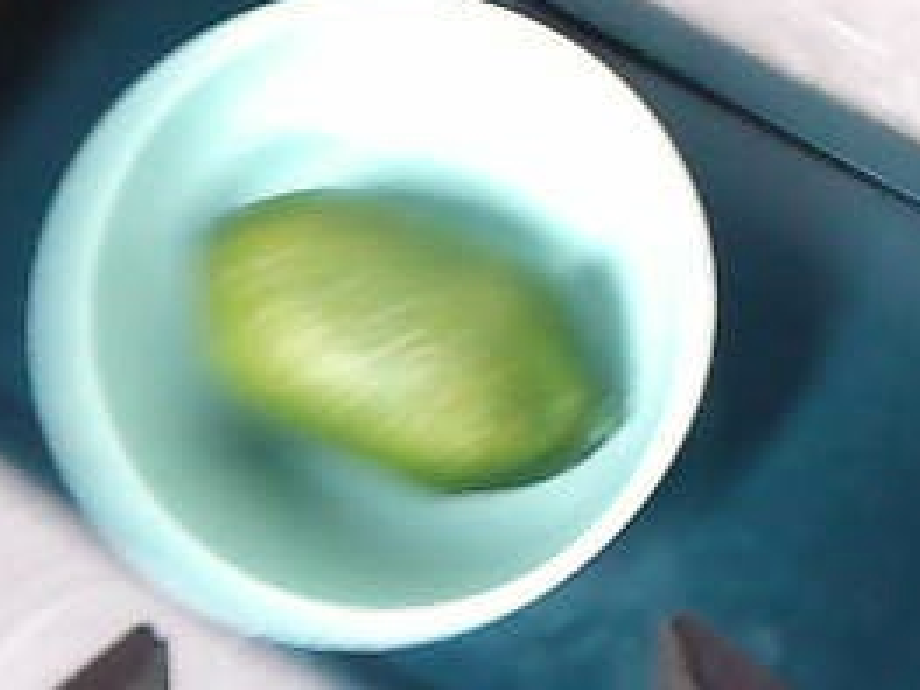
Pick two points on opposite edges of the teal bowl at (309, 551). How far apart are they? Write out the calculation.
True size ≈ 12.0 cm
Edge pixels: (137, 83), (599, 546)
Size in the image = √((599 − 137)² + (546 − 83)²) = 654 px
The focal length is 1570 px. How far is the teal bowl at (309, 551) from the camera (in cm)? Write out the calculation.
Depth = focal length × true size / size in the image = 1570 × 12.0 / 654 = 28.8 cm
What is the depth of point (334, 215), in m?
0.294
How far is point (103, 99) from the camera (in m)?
0.361
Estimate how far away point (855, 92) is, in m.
0.333
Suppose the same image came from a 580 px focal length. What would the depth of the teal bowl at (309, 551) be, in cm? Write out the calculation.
Depth = focal length × true size / size in the image = 580 × 12.0 / 654 = 10.6 cm
